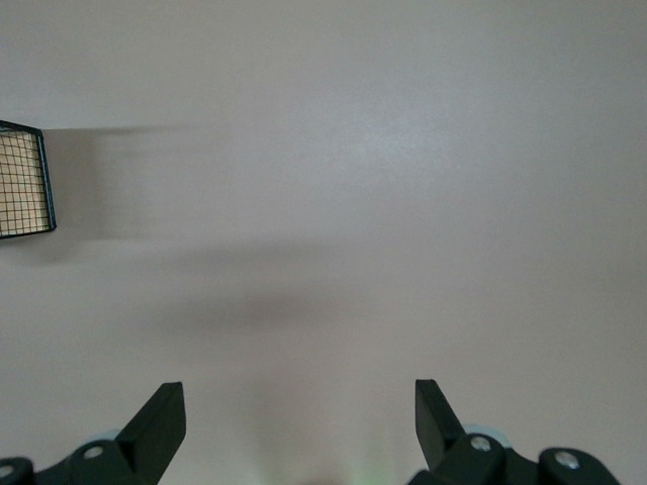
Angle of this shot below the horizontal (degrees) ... 81 degrees
